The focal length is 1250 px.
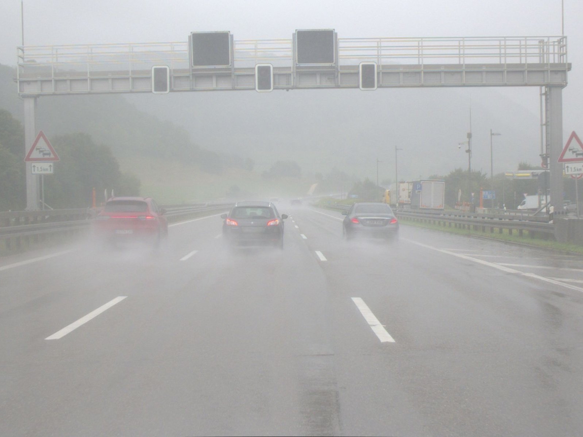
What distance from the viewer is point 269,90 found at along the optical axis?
44804 millimetres

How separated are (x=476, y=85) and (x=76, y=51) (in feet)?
47.2

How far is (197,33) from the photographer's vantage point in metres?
44.4

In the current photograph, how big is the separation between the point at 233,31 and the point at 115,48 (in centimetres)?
431

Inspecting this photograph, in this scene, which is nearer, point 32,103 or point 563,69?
point 32,103

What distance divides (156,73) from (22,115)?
19.8 ft

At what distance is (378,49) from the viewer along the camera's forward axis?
4465 centimetres

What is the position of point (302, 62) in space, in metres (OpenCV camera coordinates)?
(0.38, -5.56, 44.71)

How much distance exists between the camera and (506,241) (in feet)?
137

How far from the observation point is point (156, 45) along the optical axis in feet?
146

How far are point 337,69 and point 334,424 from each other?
12.7 metres

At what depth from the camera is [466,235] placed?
4208 centimetres

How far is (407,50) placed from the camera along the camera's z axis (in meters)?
45.4

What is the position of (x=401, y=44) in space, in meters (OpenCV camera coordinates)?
(3.92, -6.14, 44.46)

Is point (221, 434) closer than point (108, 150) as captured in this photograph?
No

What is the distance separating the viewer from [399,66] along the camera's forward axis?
44892 mm

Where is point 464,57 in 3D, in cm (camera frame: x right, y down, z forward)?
(623, -577, 4502)

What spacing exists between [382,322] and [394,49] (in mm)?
30019

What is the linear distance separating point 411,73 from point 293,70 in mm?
4256

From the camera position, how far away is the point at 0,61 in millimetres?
40454
